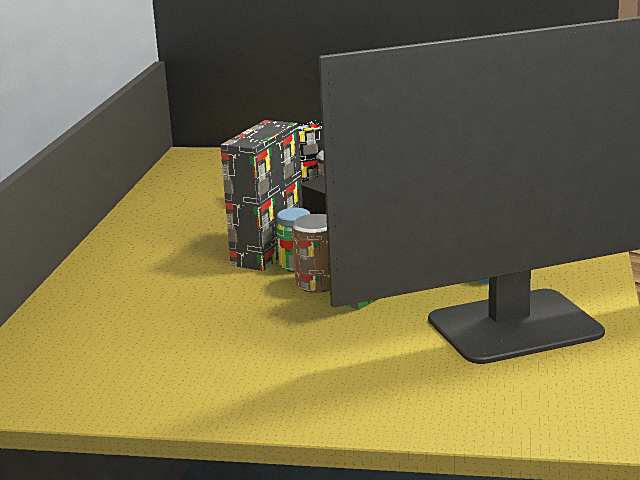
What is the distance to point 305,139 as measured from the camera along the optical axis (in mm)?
2098

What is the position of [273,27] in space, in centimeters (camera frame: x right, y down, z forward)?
(-10.1, -46.4, 242.4)

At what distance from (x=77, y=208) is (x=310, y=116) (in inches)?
26.53

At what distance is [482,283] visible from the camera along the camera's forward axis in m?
1.78

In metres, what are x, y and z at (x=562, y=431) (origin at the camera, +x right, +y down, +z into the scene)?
(0.299, 0.236, 1.372)

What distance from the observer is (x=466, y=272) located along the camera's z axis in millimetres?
1569

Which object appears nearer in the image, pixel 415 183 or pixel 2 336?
pixel 415 183

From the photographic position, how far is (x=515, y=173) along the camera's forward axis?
5.045ft

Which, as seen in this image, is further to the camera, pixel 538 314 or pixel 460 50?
pixel 538 314

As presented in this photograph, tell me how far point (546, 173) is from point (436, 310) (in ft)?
0.90

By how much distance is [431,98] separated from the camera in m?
1.46

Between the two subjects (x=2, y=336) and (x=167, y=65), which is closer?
(x=2, y=336)

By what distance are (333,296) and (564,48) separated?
457mm

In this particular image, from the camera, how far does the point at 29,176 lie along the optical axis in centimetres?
180.7

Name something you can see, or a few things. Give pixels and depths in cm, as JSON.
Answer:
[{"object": "can", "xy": [311, 253], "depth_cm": 174.8}, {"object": "box", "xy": [259, 189], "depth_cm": 181.6}]

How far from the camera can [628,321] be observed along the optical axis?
5.364 ft

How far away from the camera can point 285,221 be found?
182.1cm

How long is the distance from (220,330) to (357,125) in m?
0.42
